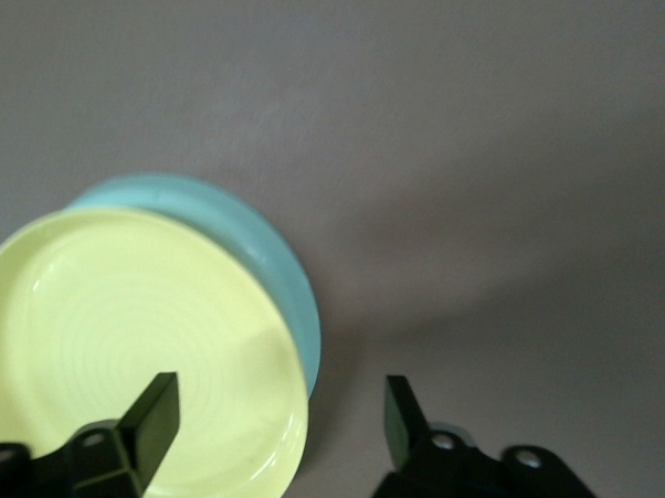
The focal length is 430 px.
Tell me how much farther the gripper must advance to line up with the yellow plate located at (94, 300).
(1) 7 centimeters (2) 4 centimeters (3) 2 centimeters
(1)

The gripper must shift which way to line up with the yellow plate located at (94, 300), left or right?
(1) right (2) left
(2)

